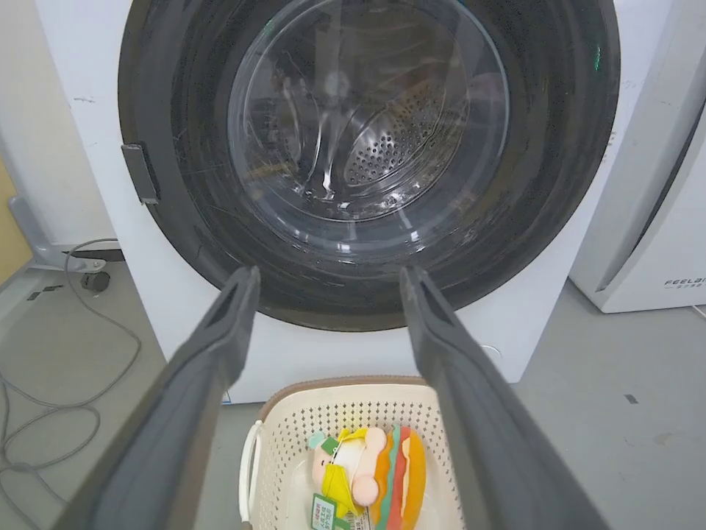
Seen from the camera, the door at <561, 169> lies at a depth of 0.391 metres.
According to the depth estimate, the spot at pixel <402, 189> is 0.467 metres from the camera.
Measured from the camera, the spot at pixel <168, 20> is 0.287 metres away.
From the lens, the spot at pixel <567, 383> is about 0.719 metres away.
